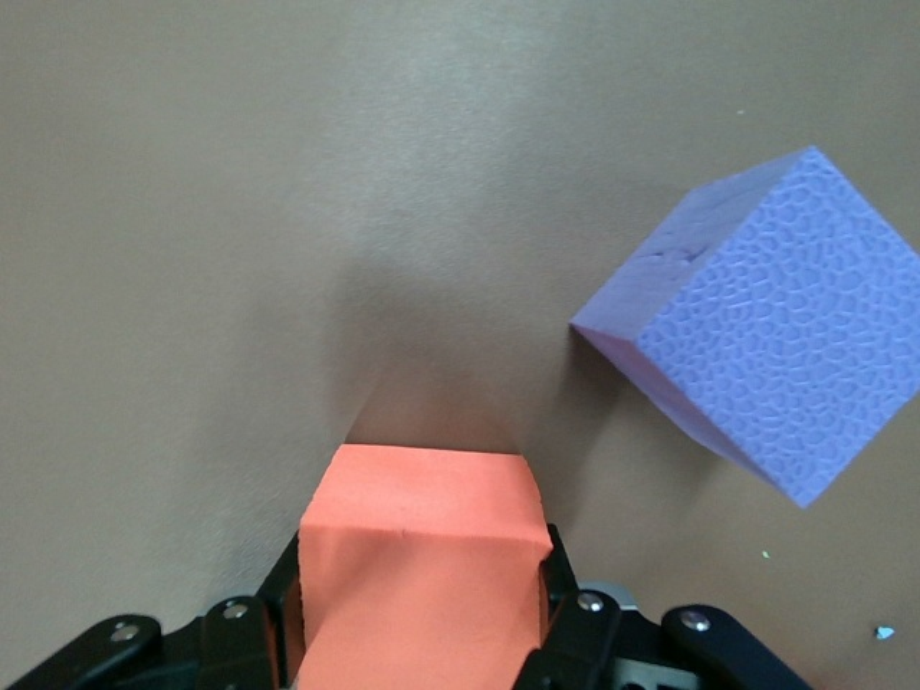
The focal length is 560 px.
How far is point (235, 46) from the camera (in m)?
0.168
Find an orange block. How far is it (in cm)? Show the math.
Position in the image: (426, 545)
Edge pixels: (301, 567), (538, 567)
Apparent size = 538 - 301 = 237 px
Real size ≈ 5.6 cm
Distance from the camera = focal length * real size / apparent size = 560 * 5.6 / 237 = 13.2 cm
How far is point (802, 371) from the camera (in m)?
0.129
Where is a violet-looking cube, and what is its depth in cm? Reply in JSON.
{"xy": [762, 316], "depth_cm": 12.7}
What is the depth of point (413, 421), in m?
0.185
